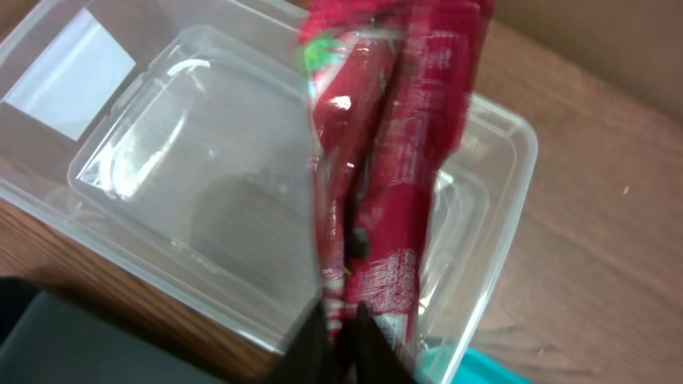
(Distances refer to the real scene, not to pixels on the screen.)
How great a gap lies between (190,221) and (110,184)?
7.9 centimetres

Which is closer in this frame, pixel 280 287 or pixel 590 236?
pixel 280 287

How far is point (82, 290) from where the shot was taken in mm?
279

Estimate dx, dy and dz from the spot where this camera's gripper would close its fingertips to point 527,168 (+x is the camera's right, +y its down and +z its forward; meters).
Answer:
(0.108, -0.048, 0.105)

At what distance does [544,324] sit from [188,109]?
0.361 metres

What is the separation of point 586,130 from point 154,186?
15.70 inches

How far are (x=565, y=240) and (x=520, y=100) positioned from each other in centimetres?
13.6

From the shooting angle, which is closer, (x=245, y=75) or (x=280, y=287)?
(x=280, y=287)

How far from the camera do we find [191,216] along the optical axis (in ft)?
0.961

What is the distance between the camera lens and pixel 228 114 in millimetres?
317

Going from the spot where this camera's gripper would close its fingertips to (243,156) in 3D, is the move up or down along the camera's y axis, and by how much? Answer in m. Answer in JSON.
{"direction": "up", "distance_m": 0.066}

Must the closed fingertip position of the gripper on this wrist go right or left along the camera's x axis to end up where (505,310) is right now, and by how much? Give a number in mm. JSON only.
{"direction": "right", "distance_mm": 135}

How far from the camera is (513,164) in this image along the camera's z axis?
20.8cm

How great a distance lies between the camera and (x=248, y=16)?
10.68 inches

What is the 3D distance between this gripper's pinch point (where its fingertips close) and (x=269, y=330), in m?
0.202

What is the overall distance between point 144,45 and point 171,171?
0.406 feet

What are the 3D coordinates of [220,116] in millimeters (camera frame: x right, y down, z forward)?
(-111, -70, 316)

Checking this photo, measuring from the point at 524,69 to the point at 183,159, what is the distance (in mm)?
335

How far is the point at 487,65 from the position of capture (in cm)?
33.9

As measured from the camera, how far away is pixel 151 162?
0.303 m

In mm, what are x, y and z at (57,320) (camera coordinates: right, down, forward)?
(-224, 100, 269)

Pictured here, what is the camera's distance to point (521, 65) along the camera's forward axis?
34.0 cm

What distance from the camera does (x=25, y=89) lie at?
28.3cm

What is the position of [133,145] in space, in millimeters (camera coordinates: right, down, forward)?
(-185, -42, 306)

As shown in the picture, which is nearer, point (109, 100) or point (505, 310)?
point (505, 310)
